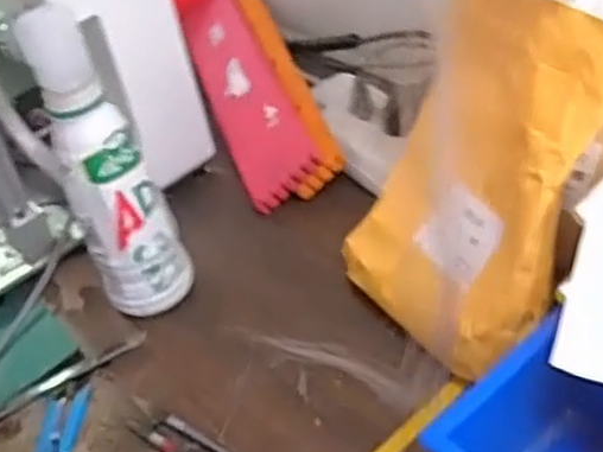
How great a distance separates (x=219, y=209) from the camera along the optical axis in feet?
2.44

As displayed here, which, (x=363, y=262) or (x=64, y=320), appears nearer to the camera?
(x=363, y=262)

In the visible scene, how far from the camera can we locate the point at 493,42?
0.53m

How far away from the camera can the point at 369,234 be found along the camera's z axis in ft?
2.01

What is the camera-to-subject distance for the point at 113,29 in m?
0.66

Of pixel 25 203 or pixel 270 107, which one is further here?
pixel 270 107

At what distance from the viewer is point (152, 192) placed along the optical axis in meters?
0.60

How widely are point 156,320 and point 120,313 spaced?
0.03 metres

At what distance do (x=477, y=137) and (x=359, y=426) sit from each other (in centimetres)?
19.9

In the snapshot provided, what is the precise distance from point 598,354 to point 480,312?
9.5 centimetres

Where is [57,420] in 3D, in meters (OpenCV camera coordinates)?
(-0.167, 0.132, 0.594)

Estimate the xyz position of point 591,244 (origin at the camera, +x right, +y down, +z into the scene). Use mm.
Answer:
(162, 10, 476)

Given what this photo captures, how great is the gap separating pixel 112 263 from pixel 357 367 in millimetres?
191

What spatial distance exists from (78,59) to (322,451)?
295mm

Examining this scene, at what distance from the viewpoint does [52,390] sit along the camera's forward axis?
61.5 centimetres

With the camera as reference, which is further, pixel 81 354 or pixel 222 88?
pixel 222 88

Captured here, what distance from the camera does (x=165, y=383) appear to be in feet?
2.00

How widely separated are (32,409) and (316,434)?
0.20 m

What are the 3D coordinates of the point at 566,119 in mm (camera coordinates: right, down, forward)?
(145, -59, 460)

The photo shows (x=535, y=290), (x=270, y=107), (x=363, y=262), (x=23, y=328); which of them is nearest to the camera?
(x=535, y=290)

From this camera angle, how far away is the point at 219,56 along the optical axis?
881 millimetres

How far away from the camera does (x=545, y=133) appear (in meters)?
0.47

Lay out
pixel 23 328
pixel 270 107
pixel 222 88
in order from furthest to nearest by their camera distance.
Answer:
pixel 222 88
pixel 270 107
pixel 23 328
